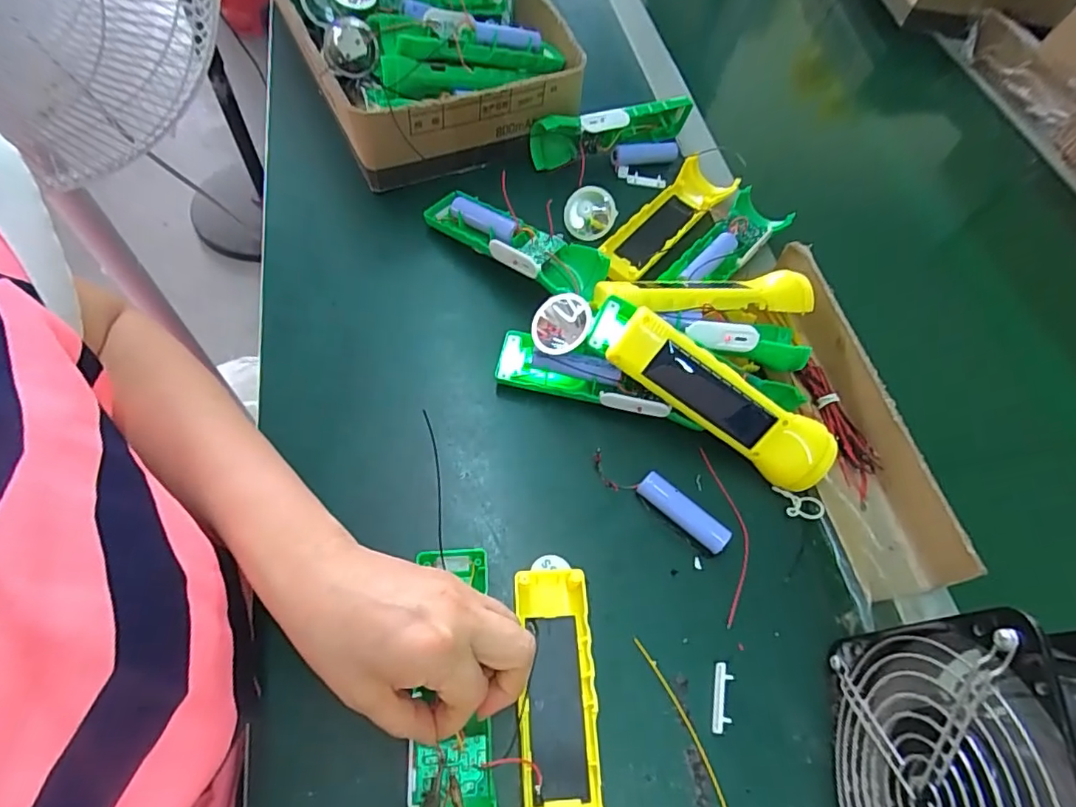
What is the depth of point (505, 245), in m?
0.439
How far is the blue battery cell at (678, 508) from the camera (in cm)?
37.7
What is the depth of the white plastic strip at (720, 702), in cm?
32.8
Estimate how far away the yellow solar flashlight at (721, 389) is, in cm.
37.4
